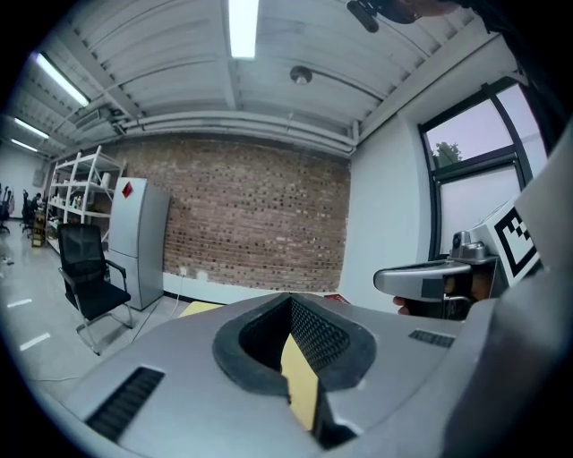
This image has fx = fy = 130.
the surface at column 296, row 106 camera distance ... 145.4 centimeters
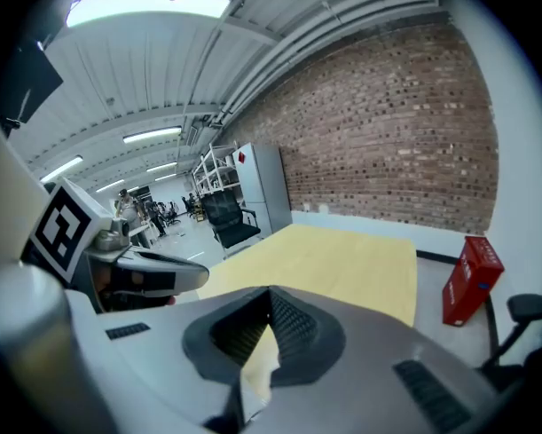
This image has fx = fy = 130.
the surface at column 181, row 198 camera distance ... 473.8 centimeters
